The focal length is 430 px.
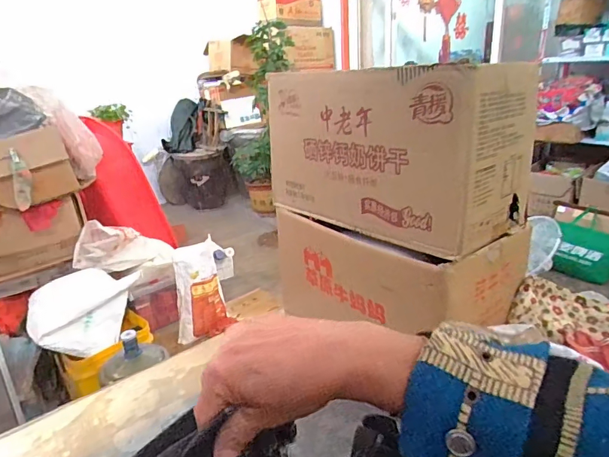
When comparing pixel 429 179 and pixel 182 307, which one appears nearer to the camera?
pixel 429 179

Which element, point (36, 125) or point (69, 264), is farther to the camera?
point (69, 264)

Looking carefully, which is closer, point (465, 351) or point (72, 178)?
point (465, 351)

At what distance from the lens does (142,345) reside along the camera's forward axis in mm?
1838

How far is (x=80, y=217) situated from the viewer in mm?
2168

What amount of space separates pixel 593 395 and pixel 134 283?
6.428 feet

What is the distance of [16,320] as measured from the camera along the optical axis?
1979 mm

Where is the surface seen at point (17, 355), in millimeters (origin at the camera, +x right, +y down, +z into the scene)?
(-1182, 523, 1751)

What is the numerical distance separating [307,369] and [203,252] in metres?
2.109

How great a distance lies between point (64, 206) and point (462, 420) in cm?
224.9

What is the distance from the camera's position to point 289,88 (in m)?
0.925

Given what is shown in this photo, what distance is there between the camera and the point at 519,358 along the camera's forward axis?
0.235 metres

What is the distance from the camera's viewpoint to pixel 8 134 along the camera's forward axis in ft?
5.858

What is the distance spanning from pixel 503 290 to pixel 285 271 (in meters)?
0.524

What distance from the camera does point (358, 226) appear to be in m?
0.872

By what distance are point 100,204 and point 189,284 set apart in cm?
67.8

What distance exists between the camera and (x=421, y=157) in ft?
2.351

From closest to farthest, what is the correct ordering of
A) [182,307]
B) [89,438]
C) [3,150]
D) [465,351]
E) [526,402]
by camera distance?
1. [526,402]
2. [465,351]
3. [89,438]
4. [3,150]
5. [182,307]

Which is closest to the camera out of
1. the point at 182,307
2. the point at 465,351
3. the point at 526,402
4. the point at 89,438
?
the point at 526,402

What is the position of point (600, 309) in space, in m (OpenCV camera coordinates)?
(0.671, 0.184, 0.967)

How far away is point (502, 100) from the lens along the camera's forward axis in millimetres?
665

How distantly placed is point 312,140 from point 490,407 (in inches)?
29.27

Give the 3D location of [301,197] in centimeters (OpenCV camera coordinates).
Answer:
(-0.6, -7.1, 98.1)
